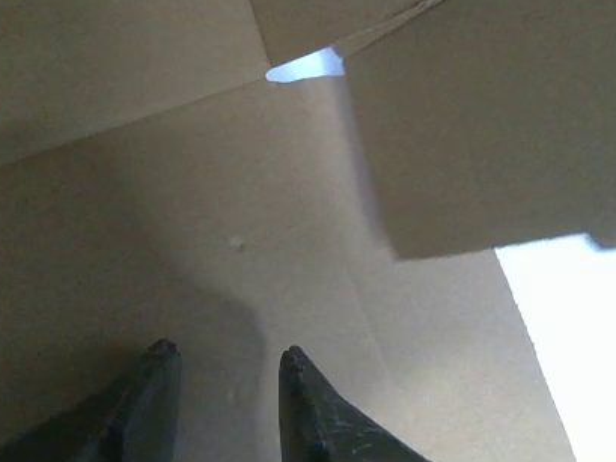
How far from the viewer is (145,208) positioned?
156mm

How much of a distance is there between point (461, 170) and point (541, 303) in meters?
0.08

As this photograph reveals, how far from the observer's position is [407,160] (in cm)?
18.7

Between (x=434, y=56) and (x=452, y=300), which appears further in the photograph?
(x=452, y=300)

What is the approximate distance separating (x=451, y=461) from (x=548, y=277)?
7.7 cm

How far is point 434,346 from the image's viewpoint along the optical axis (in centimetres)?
20.1

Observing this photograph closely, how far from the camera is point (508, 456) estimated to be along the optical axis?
0.695 ft

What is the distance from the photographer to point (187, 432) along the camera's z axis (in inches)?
6.03

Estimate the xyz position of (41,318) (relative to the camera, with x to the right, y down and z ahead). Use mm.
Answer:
(-59, 19, 139)

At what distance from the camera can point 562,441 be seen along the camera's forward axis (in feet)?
0.75

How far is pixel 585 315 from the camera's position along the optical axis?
0.24 meters

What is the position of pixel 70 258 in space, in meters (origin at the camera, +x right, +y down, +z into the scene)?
(-0.054, 0.006, 0.144)

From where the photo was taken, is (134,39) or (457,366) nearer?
(134,39)

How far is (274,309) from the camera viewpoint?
17.2cm

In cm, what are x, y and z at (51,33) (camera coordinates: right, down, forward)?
(-5.9, -4.6, 14.9)

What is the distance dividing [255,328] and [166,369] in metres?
0.04

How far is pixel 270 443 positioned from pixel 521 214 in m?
0.09

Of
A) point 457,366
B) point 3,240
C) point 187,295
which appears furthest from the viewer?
point 457,366

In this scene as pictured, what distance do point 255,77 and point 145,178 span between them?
0.149ft

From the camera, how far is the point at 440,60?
167 mm

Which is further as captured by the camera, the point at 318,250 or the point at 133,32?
the point at 318,250

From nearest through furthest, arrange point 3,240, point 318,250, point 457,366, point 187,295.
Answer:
point 3,240
point 187,295
point 318,250
point 457,366
